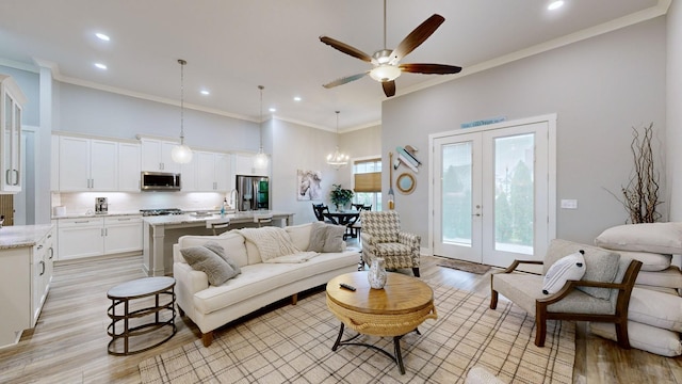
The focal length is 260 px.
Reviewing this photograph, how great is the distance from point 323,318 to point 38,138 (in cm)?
578

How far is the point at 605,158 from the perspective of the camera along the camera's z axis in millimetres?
3547

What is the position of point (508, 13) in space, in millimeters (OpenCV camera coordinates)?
(2081, -2213, 3238)

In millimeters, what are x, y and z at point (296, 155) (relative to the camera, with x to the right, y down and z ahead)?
(-1352, -1124, 7988)

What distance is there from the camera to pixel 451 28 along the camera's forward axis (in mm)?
3533

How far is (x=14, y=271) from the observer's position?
2355 mm

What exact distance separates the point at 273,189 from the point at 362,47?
463cm

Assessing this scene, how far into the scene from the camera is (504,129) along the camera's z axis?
14.3 feet

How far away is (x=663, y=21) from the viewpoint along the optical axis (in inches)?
125

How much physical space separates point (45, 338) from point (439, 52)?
5863 millimetres

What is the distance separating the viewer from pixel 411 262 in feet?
13.4

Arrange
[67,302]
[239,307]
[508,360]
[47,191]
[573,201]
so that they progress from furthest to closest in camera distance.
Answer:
[47,191] → [573,201] → [67,302] → [239,307] → [508,360]

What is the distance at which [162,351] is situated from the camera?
7.41 feet

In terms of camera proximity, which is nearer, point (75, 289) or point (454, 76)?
point (75, 289)

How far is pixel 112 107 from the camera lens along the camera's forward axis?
557 cm

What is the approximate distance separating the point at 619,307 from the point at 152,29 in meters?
6.05

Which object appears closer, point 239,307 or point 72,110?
point 239,307

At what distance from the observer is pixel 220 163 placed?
22.6 feet

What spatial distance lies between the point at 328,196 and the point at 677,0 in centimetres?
765

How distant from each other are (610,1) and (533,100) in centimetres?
131

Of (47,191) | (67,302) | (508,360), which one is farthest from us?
(47,191)

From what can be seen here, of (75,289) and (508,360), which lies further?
(75,289)

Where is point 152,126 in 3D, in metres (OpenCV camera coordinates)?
(-4.35, -1.52, 6.04)
